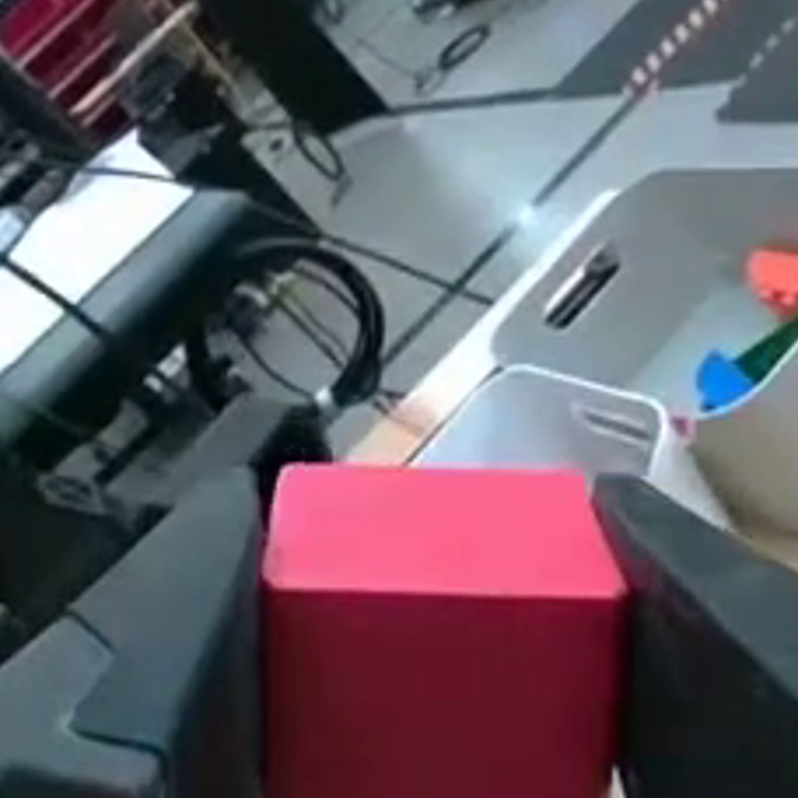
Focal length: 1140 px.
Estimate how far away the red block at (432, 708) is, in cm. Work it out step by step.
True size ≈ 2.7 cm
Endpoints: (267, 708), (617, 708)
Size in the image = 617 - 267 = 350 px
Distance = focal length · true size / size in the image = 1140 · 2.7 / 350 = 8.8 cm
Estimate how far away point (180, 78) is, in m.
4.435
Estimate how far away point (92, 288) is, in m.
1.034
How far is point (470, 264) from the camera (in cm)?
308.6
